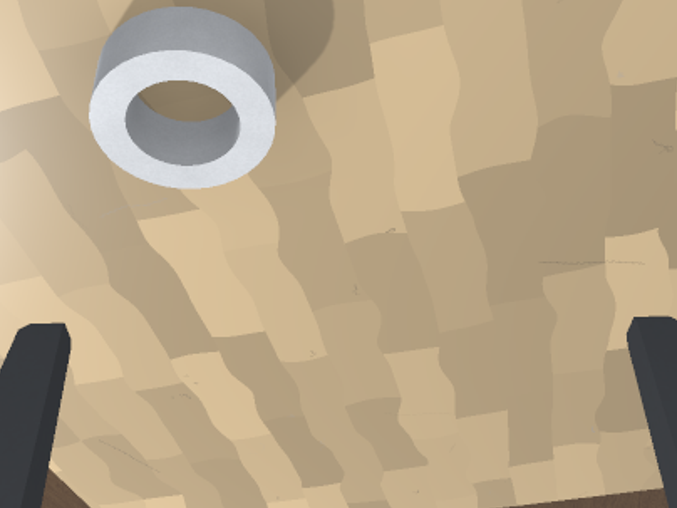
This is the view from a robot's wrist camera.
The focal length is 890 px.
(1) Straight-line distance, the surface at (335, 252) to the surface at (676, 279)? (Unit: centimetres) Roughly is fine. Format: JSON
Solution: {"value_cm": 13}
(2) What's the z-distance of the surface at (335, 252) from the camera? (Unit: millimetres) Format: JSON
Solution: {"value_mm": 322}
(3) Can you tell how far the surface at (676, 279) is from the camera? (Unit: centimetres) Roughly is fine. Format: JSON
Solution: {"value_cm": 34}
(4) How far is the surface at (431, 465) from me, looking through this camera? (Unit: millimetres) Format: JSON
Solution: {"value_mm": 458}
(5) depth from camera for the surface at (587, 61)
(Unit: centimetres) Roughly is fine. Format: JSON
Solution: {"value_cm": 26}
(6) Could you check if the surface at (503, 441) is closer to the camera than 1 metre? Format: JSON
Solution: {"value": true}
